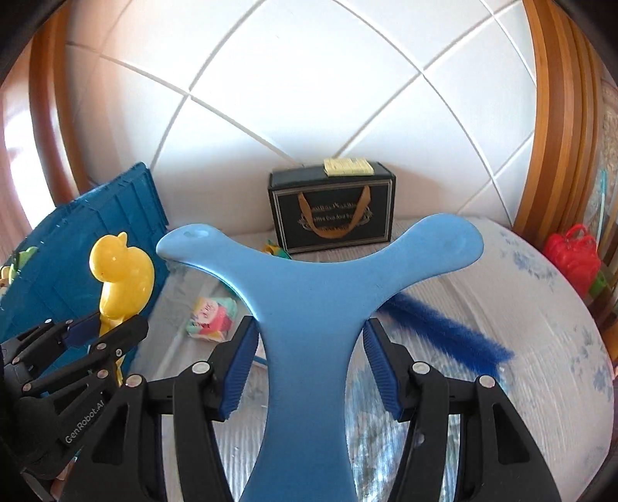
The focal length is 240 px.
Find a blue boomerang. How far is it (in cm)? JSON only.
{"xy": [309, 294], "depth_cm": 12.2}
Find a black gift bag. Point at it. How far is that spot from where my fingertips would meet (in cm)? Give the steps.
Where the fingertips would meet: pixel (310, 326), depth ≈ 12.9 cm
Black gift bag: pixel (332, 209), depth ≈ 51.5 cm
Forward = object depth - fingertip depth = 51.5 - 12.9 = 38.6 cm
Right of the fingertips ≈ 5.2 cm
Down from the fingertips ≈ -15.2 cm
Distance = sqrt(forward^2 + right^2 + down^2) = sqrt(38.6^2 + 5.2^2 + (-15.2)^2) = 41.8 cm
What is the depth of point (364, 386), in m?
0.322
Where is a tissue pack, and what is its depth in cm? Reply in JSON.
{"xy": [213, 319], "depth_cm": 39.7}
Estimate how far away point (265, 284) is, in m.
0.124
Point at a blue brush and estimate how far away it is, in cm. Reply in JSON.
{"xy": [444, 334], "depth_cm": 34.8}
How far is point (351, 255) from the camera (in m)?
0.566
